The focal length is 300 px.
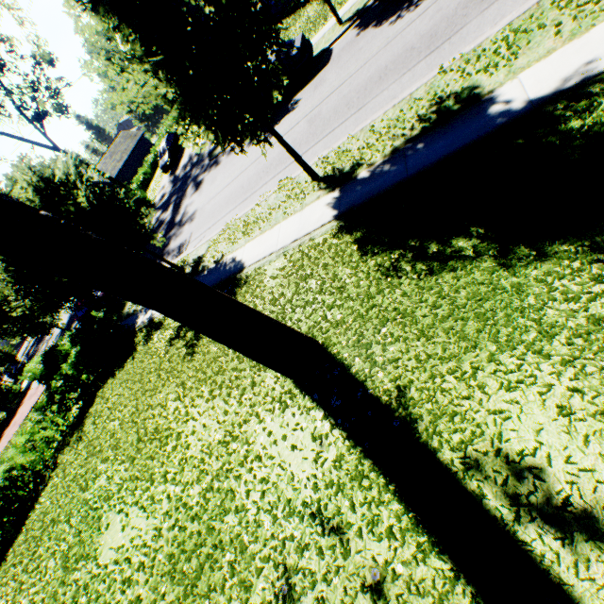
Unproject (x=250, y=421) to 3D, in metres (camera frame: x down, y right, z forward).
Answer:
(2.24, -0.97, 5.67)

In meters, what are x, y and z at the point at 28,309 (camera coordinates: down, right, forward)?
(0.35, -13.60, 15.03)

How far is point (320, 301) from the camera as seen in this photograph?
6.32 metres

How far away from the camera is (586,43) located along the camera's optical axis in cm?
495

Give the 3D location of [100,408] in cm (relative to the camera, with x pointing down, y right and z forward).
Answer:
(419, -795, 1191)

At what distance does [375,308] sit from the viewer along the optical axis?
5.16 m

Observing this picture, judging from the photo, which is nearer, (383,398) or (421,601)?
(421,601)

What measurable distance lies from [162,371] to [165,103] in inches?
293

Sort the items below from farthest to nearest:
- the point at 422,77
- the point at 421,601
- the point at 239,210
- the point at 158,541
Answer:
the point at 239,210 → the point at 422,77 → the point at 158,541 → the point at 421,601

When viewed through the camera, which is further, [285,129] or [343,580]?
[285,129]

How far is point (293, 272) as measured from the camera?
7629 millimetres

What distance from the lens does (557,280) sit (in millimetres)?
3459

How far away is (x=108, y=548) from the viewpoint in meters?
6.44

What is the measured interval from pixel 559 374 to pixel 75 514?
11.5m

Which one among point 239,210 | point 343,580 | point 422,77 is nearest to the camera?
point 343,580

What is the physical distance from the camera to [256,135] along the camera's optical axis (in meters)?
8.20

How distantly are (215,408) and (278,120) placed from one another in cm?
1368

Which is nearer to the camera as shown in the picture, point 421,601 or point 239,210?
point 421,601

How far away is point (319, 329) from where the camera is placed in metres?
5.73

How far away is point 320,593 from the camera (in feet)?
10.8

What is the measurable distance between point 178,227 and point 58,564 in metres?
15.7

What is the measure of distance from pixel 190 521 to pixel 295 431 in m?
2.47

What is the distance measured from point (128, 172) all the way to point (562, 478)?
50.2 meters
